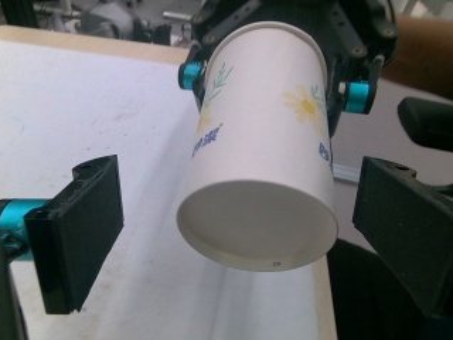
The estimate for the length of the paper cup is 11 centimeters.
Edge to edge, the paper cup spans 5 centimeters.
